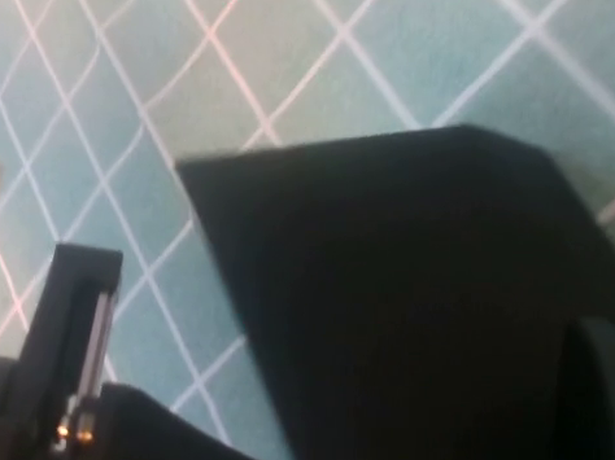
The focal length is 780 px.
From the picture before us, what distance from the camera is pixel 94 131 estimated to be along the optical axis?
0.361 metres

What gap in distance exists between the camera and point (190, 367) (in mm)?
298

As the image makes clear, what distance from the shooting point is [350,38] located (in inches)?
10.49

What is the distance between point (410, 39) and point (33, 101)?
0.757 ft

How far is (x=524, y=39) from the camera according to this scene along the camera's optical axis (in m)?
0.221

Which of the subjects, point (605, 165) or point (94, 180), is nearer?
point (605, 165)

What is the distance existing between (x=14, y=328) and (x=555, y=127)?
0.915ft

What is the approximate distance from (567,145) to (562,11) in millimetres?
38

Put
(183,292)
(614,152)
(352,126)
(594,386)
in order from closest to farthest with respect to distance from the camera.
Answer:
(594,386) < (614,152) < (352,126) < (183,292)

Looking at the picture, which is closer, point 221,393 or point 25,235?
point 221,393

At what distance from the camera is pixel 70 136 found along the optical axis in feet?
1.229

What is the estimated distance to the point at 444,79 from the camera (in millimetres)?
238

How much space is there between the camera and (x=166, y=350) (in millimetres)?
307

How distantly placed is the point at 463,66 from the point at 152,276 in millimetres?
154

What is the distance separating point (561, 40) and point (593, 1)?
12 mm

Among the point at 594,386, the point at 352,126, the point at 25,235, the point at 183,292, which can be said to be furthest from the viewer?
the point at 25,235

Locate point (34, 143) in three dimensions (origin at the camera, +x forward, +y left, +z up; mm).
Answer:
(397, 136, 43)

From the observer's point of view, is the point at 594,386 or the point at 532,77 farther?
the point at 532,77

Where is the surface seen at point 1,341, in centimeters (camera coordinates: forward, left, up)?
(38.8, 14.8, -5.4)

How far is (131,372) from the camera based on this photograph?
12.58 inches

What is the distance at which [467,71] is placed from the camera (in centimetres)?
23.3

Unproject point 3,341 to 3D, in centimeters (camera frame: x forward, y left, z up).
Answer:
(38.8, 14.8, -5.4)
